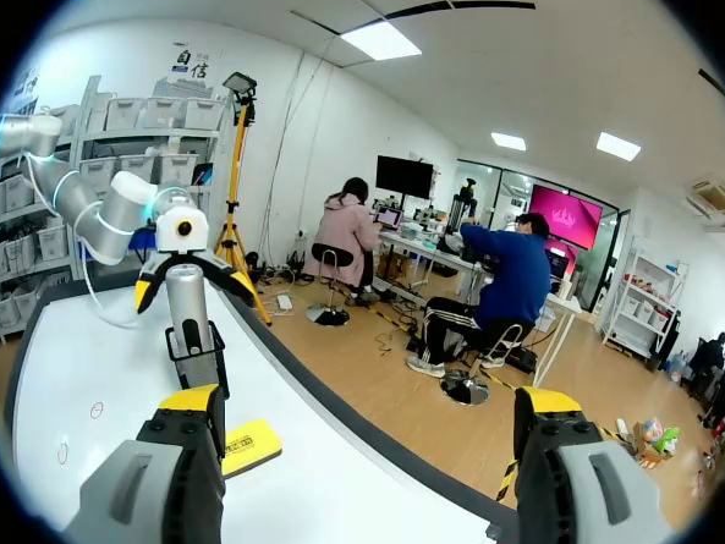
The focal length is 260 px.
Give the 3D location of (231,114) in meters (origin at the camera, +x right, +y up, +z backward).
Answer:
(-1.256, 1.513, -1.895)

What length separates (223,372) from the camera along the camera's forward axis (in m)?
0.30

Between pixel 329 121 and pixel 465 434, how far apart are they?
10.932 ft

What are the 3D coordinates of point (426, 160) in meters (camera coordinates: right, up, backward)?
(1.179, 2.098, -4.426)

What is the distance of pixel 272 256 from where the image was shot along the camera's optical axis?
283.3 cm

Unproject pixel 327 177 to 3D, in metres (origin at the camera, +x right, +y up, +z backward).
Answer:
(-0.444, 1.171, -3.041)

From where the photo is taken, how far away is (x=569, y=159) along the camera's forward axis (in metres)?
3.10

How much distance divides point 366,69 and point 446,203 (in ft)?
11.77

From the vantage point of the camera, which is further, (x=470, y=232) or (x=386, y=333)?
(x=386, y=333)

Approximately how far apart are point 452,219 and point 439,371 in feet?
9.94

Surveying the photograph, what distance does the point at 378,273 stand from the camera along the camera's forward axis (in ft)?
10.18

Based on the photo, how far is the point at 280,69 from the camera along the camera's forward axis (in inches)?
80.01

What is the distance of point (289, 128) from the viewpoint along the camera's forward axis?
243.2 cm

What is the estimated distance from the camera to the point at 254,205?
248.4 centimetres

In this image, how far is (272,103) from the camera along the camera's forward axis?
2166mm

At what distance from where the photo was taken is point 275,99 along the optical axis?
7.140 ft

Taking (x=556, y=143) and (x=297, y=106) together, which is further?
(x=556, y=143)

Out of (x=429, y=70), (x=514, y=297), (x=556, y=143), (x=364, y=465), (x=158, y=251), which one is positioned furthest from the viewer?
(x=556, y=143)

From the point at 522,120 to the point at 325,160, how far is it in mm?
2817

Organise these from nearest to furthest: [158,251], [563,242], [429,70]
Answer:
[158,251], [563,242], [429,70]

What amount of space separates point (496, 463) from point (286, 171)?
3.11 metres

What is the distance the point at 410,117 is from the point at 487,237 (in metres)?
3.48

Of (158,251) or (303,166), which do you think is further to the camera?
(303,166)
